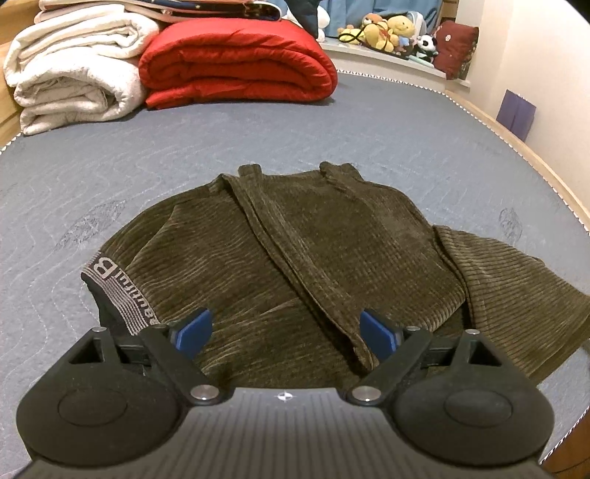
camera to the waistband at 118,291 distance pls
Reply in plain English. The camera is separated from the waistband at 118,291 by 0.246 metres.
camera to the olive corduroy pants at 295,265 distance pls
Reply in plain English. The camera is separated from the olive corduroy pants at 295,265 by 0.278 metres.
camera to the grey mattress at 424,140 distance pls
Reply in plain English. The camera is separated from the grey mattress at 424,140 by 0.642 metres.
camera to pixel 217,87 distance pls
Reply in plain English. The camera is separated from pixel 217,87 by 0.649 metres.
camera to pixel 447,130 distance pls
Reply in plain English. The camera is separated from pixel 447,130 by 0.741 metres.
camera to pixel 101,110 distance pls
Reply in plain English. The camera is separated from pixel 101,110 by 0.578 metres.
